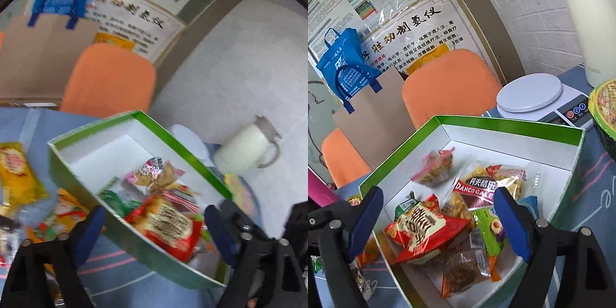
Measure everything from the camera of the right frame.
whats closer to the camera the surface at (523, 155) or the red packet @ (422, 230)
the red packet @ (422, 230)
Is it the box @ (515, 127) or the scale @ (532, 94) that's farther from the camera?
the scale
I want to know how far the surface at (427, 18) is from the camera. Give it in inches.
25.8 in
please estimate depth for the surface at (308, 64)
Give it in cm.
66.8 cm
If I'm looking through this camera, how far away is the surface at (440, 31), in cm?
71.6 cm
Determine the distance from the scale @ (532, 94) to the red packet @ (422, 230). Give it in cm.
27.3 cm
